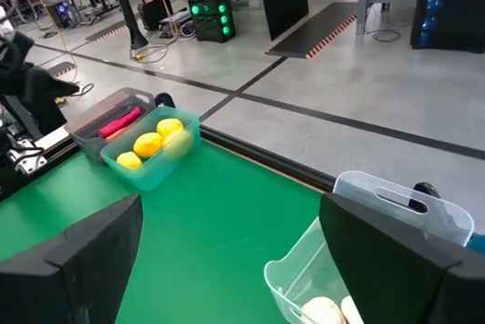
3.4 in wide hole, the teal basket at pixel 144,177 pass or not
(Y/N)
N

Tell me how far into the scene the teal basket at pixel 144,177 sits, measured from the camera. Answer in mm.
576 mm

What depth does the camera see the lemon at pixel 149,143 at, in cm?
64.0 cm

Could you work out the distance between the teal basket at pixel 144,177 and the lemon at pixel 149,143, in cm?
9.4 cm

